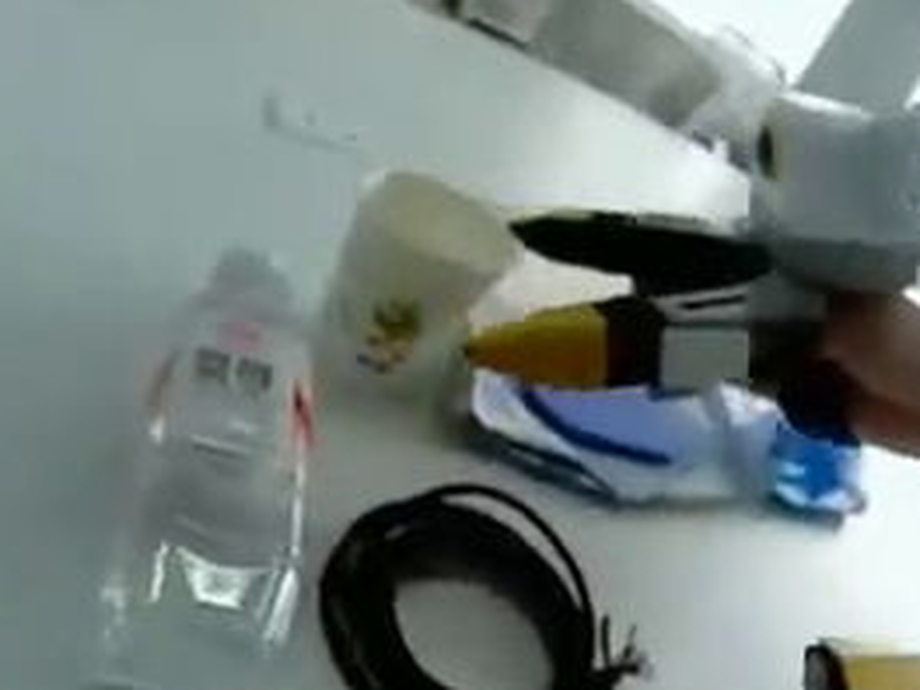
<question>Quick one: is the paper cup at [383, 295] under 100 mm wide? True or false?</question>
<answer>true</answer>
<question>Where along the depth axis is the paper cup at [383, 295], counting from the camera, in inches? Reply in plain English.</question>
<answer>From the viewpoint of this photo, the paper cup at [383, 295] is 11.7 in away.</answer>
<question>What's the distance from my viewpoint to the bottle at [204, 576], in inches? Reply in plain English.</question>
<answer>In camera coordinates, the bottle at [204, 576] has a depth of 7.7 in.</answer>
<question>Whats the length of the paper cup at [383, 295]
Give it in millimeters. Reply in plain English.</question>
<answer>The span of the paper cup at [383, 295] along its longest direction is 93 mm.</answer>
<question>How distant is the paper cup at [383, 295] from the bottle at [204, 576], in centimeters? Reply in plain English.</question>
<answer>The bottle at [204, 576] and the paper cup at [383, 295] are 14.2 cm apart.</answer>
